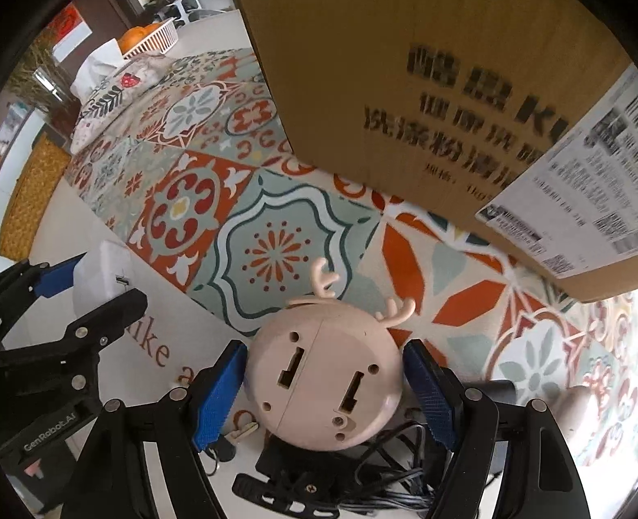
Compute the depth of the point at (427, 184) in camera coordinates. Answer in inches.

I'd say 4.5 in.

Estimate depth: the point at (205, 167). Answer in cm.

Approximately 17.9 cm.

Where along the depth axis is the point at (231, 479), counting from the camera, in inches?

4.2 in, roughly.

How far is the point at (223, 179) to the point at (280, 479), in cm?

Just about 18.9 cm.

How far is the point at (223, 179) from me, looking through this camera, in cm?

Somewhere near 17.1 cm.

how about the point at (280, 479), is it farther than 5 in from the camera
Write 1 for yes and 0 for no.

0

